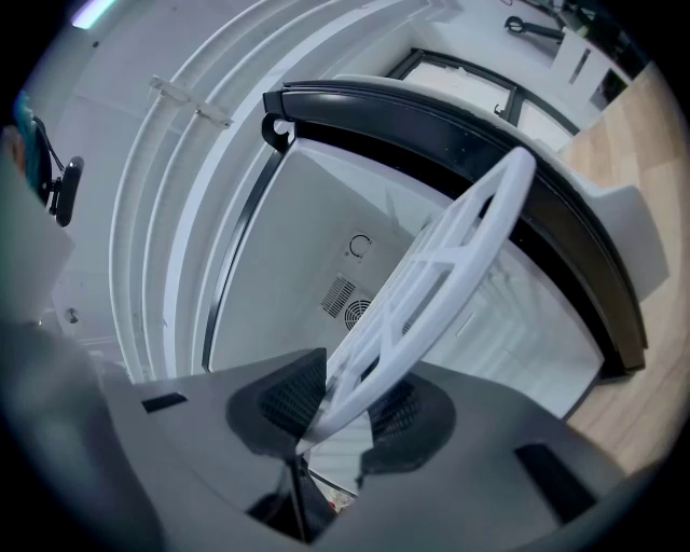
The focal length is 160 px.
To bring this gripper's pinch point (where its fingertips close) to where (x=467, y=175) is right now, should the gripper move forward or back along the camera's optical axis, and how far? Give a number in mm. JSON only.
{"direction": "back", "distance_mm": 34}

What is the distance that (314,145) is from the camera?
13.1 centimetres

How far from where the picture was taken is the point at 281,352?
339 mm

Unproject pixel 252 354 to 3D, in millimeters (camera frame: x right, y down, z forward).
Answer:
(-185, 169, 279)

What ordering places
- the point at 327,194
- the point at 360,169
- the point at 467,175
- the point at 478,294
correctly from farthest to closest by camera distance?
the point at 478,294, the point at 327,194, the point at 360,169, the point at 467,175

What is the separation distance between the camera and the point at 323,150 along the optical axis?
12.7cm

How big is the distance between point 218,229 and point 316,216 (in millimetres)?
925

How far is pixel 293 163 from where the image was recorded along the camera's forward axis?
14.6 centimetres

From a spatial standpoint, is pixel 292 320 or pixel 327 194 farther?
pixel 292 320

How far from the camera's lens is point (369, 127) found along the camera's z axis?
0.085 meters

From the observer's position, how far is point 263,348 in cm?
30.7

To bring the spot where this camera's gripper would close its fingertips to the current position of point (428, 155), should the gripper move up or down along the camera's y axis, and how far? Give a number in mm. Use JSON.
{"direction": "up", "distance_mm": 122}

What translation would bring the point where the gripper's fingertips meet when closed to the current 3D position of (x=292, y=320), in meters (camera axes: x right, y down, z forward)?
(-0.120, 0.070, 0.269)

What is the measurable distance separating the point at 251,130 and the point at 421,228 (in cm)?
102.1

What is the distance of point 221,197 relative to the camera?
0.737 m

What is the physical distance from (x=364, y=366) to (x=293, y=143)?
0.203 meters

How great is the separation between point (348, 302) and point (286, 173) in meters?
0.262

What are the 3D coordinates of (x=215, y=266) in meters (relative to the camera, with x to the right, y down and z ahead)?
(-0.734, -0.018, 0.776)

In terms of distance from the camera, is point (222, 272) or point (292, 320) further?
point (292, 320)

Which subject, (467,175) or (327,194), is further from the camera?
(327,194)

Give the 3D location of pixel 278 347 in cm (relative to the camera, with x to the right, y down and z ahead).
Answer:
(-15.5, 18.2, 34.3)

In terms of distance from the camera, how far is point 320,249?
30.0cm

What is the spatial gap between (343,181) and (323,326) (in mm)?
303

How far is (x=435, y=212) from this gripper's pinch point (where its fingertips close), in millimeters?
122

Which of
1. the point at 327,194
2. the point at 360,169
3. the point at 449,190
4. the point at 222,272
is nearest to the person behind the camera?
the point at 449,190

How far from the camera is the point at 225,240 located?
73.6 cm

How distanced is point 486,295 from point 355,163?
0.317 meters
